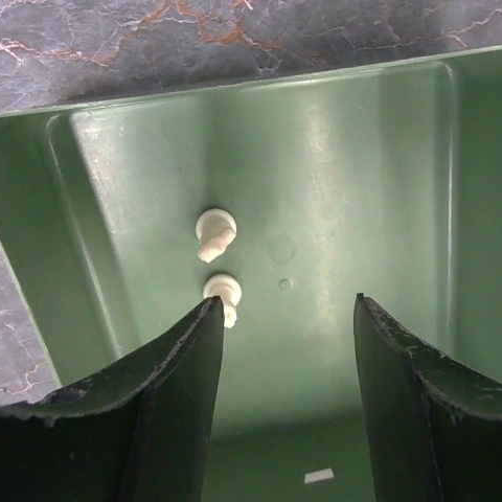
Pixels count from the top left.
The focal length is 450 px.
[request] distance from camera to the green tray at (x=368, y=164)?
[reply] 8.2 inches
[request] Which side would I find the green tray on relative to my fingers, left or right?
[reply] right
